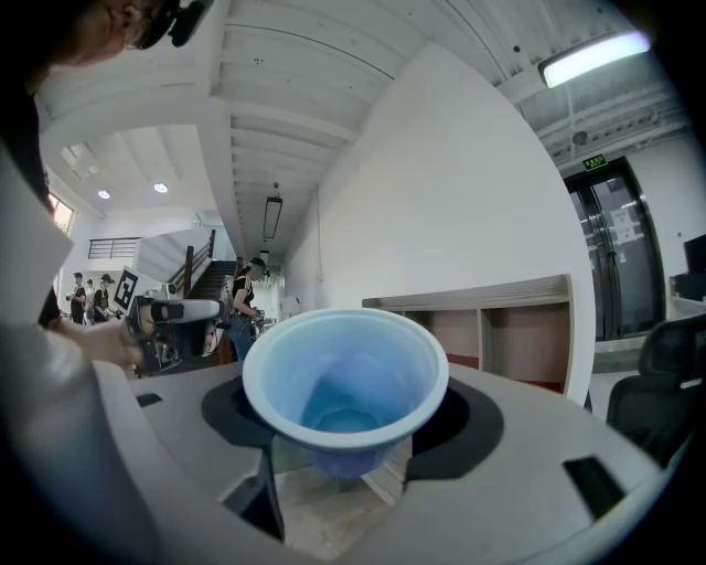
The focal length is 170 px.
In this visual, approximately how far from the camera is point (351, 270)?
52.25 inches

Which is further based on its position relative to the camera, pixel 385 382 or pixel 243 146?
pixel 243 146

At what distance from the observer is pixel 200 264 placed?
4.354 metres

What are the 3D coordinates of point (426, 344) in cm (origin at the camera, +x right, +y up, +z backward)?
(4.0, -3.6, -8.3)

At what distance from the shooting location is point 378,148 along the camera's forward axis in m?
0.988

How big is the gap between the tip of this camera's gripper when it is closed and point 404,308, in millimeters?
618

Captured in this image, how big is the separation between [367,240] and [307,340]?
1089 mm

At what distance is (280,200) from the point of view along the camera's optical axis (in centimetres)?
181.3

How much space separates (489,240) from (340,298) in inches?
48.40

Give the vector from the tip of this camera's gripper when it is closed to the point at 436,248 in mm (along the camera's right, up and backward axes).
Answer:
(373, 185, -571)

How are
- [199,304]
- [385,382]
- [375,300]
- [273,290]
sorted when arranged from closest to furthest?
[385,382] → [199,304] → [375,300] → [273,290]

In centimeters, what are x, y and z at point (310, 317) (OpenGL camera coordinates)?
(-2.6, -2.3, -9.8)

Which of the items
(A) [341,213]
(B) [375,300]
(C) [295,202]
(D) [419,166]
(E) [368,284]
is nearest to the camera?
(D) [419,166]

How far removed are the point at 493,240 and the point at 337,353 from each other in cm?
64.4

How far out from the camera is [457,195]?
22.44 inches

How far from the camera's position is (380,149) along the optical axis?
977 millimetres

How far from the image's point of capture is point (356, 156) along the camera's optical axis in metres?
1.244

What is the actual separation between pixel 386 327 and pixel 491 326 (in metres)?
0.566

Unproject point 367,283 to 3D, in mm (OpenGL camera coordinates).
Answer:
(104, -29, -1133)

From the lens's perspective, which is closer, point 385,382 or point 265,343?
point 265,343

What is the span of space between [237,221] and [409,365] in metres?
3.179

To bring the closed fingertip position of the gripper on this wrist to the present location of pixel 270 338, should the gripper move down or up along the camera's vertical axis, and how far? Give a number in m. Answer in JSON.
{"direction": "up", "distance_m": 0.021}

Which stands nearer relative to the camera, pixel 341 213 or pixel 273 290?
pixel 341 213

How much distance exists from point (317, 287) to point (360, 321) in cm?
207.1

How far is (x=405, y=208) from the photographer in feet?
2.706

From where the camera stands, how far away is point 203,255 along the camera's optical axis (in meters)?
4.664

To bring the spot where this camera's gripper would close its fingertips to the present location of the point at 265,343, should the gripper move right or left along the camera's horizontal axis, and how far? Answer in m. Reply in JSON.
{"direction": "left", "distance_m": 0.038}
